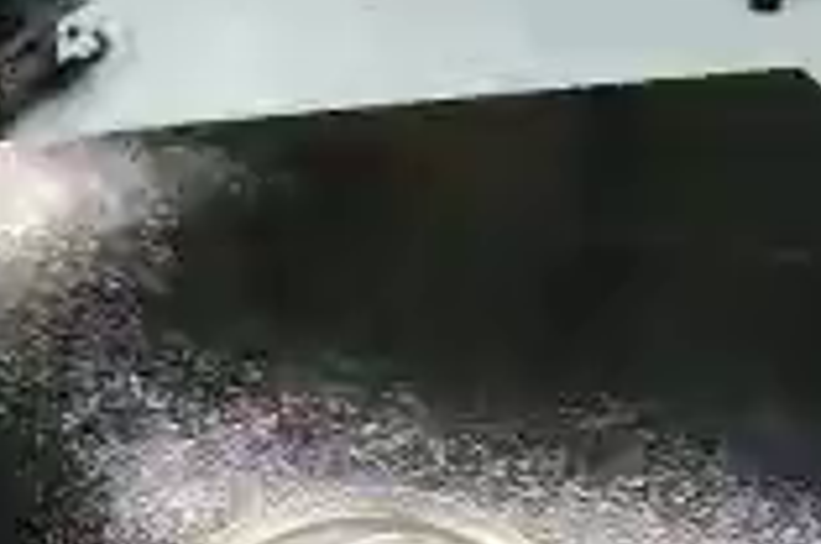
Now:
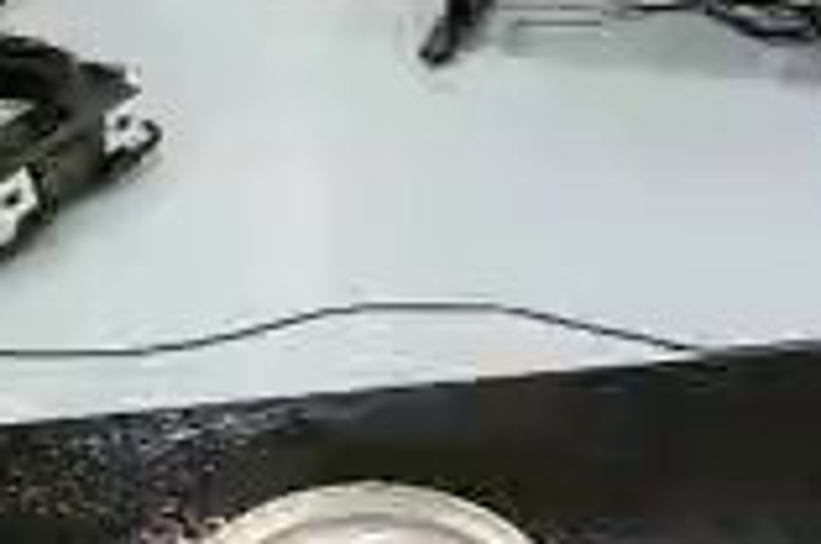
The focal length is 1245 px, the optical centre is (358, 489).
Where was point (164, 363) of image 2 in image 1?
hidden
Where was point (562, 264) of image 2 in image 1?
hidden
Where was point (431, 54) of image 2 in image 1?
out of view
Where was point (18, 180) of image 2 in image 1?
out of view
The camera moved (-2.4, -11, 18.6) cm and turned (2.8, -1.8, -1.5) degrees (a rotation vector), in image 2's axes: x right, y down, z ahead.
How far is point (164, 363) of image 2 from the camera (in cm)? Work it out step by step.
In image 1: hidden, so can't triangulate
Estimated depth ≈ 182.1 cm
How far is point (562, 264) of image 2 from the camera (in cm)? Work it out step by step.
In image 1: hidden, so can't triangulate
Estimated depth ≈ 203.7 cm
